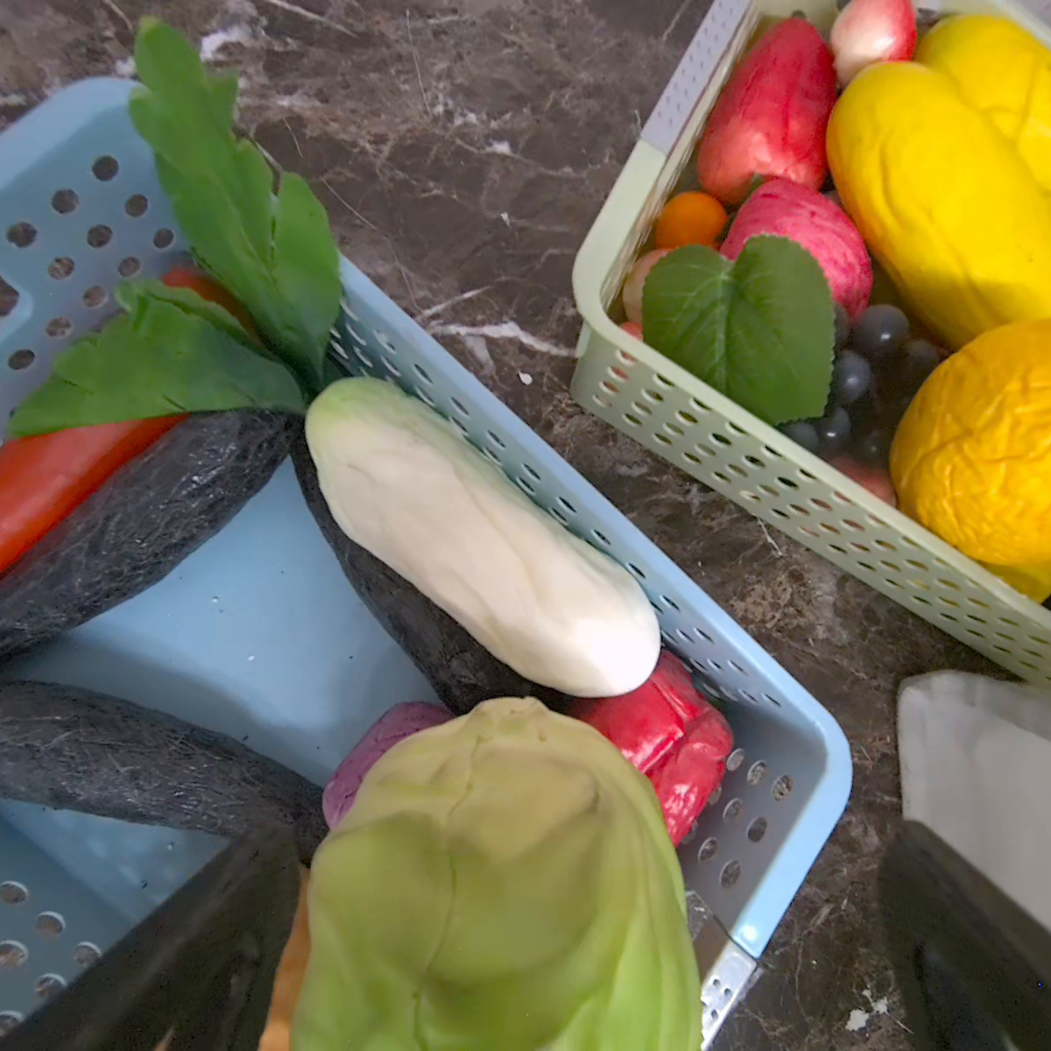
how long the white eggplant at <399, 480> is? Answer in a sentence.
The longest side of the white eggplant at <399, 480> is approximately 12.8 centimetres.

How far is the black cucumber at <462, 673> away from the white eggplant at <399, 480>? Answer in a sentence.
Between the black cucumber at <462, 673> and the white eggplant at <399, 480>, the distance is 6.7 centimetres.

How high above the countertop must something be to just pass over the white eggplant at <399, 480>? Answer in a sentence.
Measured up from the countertop, the highest point of the white eggplant at <399, 480> is at 8.1 centimetres.

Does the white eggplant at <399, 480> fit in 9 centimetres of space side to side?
Yes.

